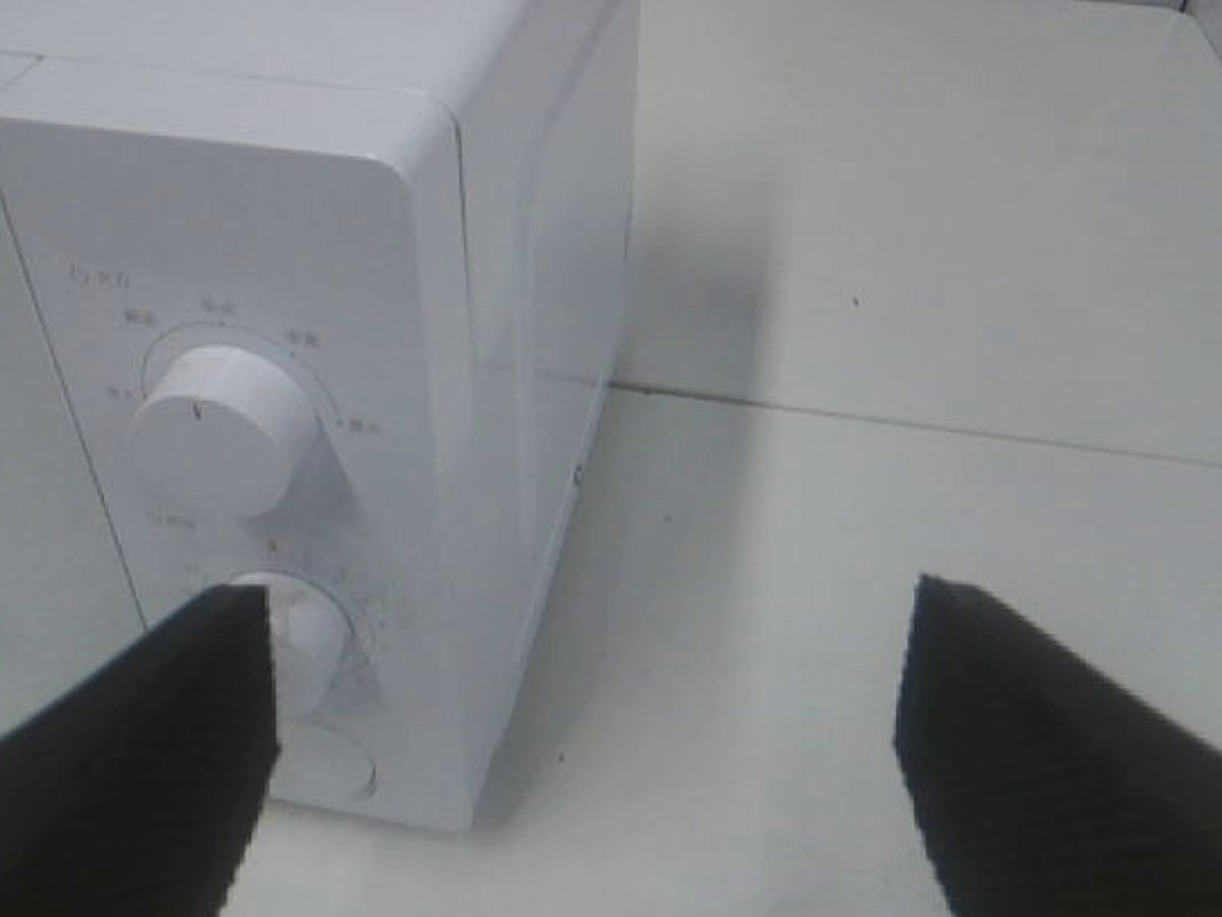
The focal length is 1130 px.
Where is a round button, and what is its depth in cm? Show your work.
Location: (225, 429)
Edges: (185, 502), (262, 355)
Size in the image = sqrt((262 - 185)^2 + (502 - 355)^2) = 166 px
Physical size ≈ 4.0 cm
Depth = focal length * physical size / size in the image = 1130 * 4.0 / 166 = 27.2 cm
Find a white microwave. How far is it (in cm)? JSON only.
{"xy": [245, 173], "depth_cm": 22.9}
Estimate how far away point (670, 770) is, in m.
0.40
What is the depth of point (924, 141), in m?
0.78
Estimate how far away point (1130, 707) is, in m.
0.09
